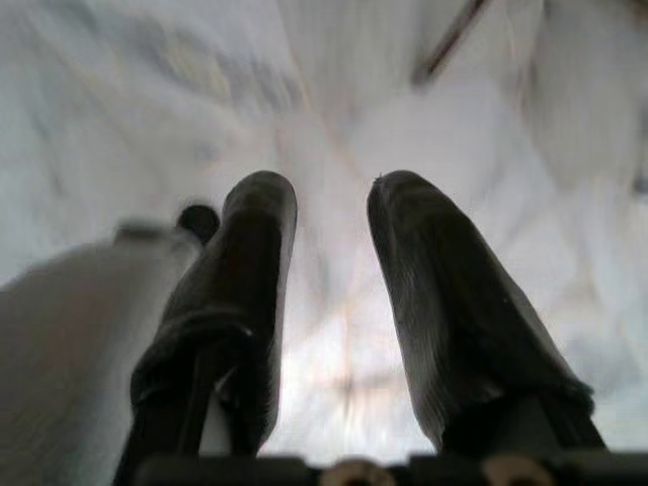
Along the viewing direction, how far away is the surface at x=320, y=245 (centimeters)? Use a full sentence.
The camera sees the surface at x=320, y=245 at a depth of 63.1cm.
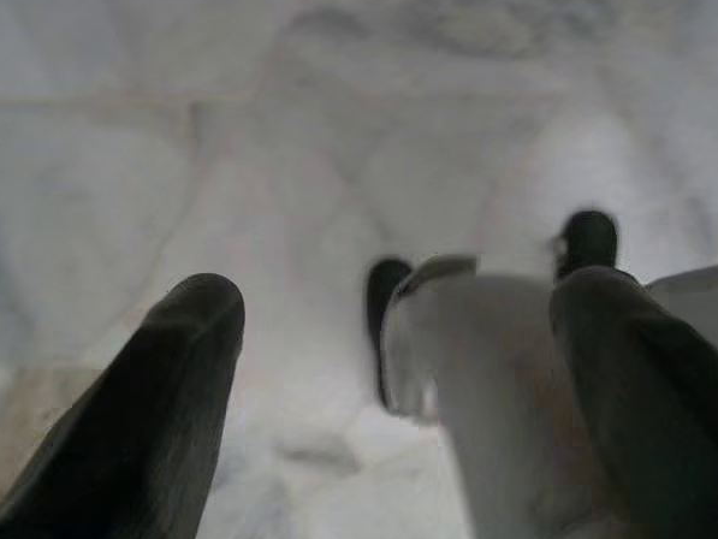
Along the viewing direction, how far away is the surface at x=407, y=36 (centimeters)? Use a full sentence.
The camera sees the surface at x=407, y=36 at a depth of 55.4cm.
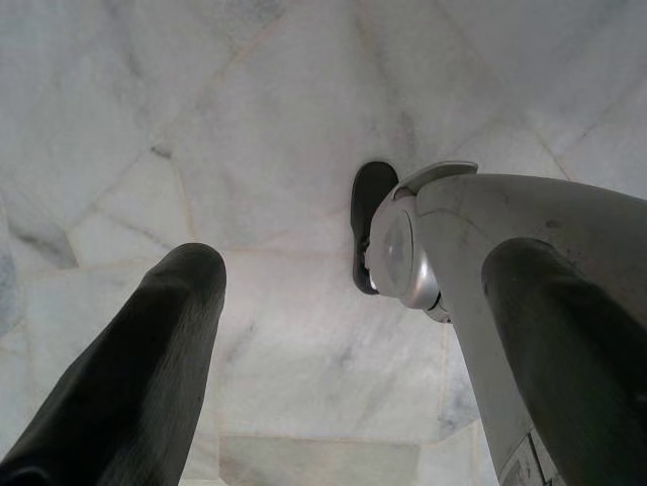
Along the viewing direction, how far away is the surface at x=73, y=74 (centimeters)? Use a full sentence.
The camera sees the surface at x=73, y=74 at a depth of 56.9cm.
